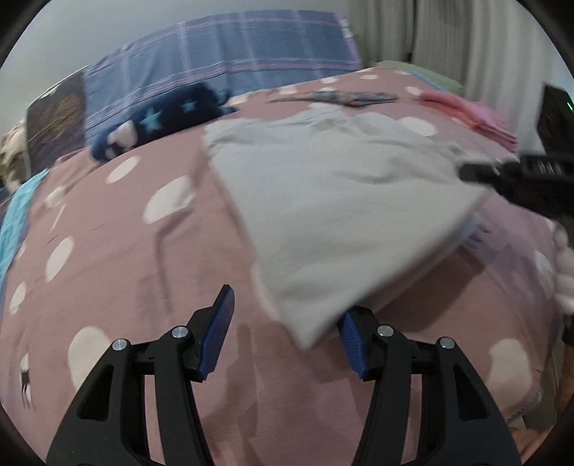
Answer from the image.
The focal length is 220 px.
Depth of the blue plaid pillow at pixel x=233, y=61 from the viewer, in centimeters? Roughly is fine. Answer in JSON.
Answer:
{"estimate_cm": 76}
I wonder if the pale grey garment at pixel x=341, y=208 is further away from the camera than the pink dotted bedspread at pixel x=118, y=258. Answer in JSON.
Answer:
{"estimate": false}
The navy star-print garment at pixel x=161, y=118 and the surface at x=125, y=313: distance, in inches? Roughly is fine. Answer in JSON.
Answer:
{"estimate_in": 15}
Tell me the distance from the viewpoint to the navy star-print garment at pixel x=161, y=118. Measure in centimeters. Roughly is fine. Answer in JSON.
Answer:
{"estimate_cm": 34}
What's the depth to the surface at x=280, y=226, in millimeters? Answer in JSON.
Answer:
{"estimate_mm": 132}
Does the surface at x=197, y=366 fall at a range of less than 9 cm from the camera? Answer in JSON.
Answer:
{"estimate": true}
